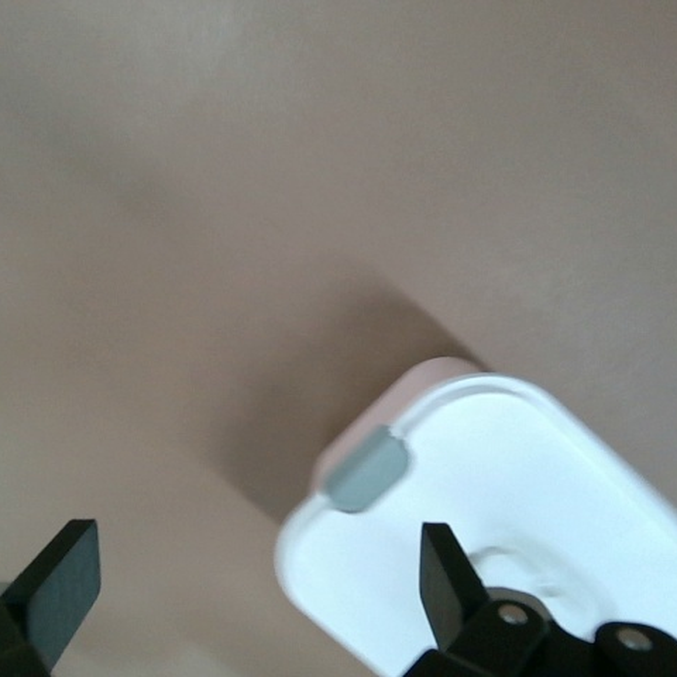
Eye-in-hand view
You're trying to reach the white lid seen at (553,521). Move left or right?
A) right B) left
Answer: A
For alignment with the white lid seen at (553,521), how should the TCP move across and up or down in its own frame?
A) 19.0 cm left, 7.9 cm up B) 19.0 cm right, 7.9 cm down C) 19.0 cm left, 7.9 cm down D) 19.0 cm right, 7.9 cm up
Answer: B
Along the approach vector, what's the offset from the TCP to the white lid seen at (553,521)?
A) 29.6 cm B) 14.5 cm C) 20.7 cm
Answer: C
